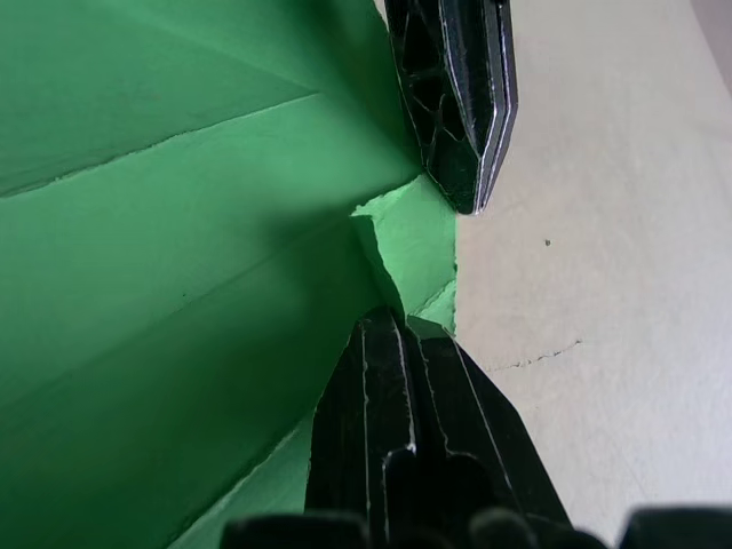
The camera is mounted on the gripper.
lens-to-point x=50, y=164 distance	8.3 cm
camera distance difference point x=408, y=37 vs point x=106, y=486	4.0 cm
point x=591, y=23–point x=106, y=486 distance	25.0 cm
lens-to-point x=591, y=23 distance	20.5 cm
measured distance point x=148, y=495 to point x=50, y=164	6.3 cm
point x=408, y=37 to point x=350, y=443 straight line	9.9 cm
